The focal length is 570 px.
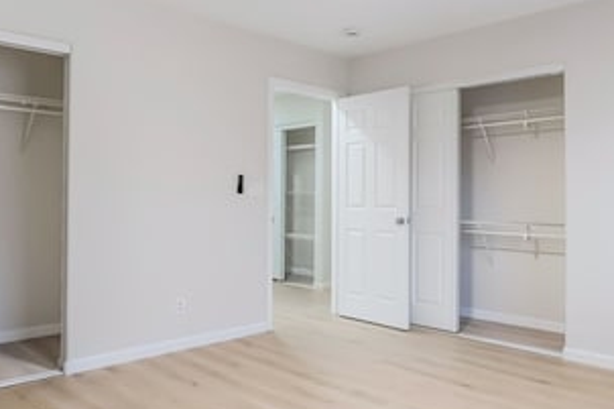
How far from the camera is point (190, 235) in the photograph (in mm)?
4577

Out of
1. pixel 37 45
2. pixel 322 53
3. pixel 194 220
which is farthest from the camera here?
pixel 322 53

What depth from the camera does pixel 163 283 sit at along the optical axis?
14.5 feet

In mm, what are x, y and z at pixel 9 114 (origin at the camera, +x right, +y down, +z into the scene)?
(-2449, -750, 4865)

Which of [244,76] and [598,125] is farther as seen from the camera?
[244,76]

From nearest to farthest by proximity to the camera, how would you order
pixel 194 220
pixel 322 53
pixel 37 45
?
pixel 37 45
pixel 194 220
pixel 322 53

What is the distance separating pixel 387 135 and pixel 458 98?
727 millimetres

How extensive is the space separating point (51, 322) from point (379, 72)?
3755mm

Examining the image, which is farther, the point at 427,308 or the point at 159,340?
the point at 427,308

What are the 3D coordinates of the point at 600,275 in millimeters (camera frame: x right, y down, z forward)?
(2103, 503, 3980)

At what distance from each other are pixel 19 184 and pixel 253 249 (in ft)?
6.67

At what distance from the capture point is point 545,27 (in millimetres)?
4236

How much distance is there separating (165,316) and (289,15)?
250cm

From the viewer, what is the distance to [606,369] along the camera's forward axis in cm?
391

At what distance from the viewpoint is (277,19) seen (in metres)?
4.55

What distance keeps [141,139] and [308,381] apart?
2.10 m

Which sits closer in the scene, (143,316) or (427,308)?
(143,316)

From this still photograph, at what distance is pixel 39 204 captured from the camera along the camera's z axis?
5.08m

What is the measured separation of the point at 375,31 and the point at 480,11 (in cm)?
94

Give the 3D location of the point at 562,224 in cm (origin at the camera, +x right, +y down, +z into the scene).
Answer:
(222, 17, 484)

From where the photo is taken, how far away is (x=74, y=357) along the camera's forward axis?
3.97m

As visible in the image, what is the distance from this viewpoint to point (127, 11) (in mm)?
4158

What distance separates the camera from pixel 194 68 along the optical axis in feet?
14.9
